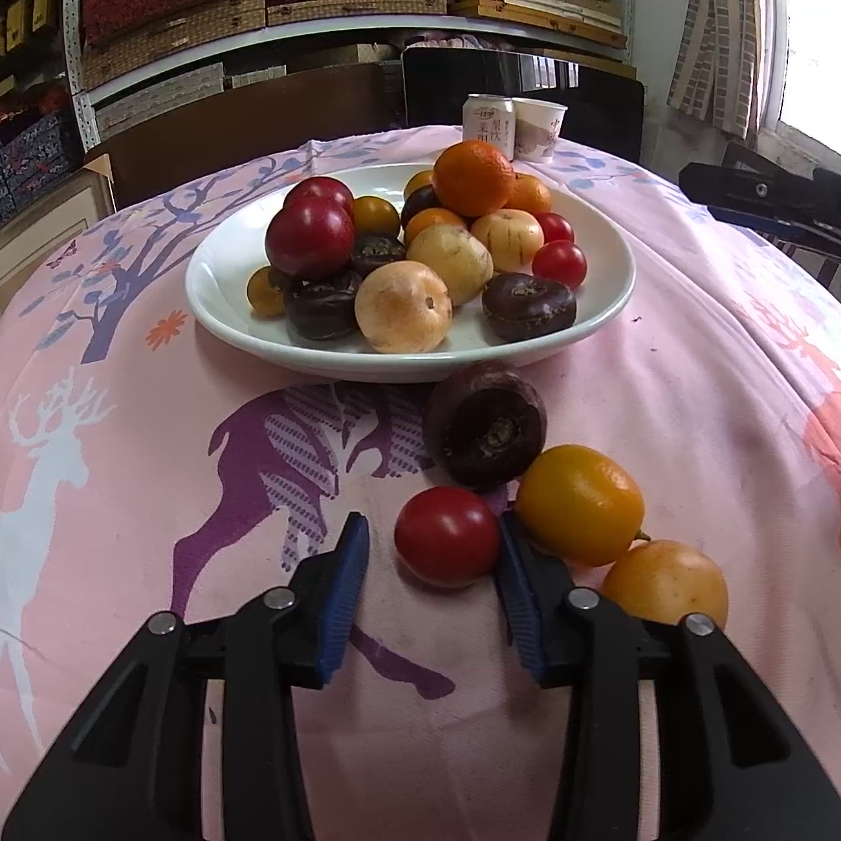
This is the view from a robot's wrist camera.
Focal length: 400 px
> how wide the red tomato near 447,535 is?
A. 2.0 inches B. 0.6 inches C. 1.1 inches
C. 1.1 inches
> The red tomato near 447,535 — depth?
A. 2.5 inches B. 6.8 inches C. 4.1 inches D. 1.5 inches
C. 4.1 inches
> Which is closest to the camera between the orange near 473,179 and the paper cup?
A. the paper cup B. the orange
B. the orange
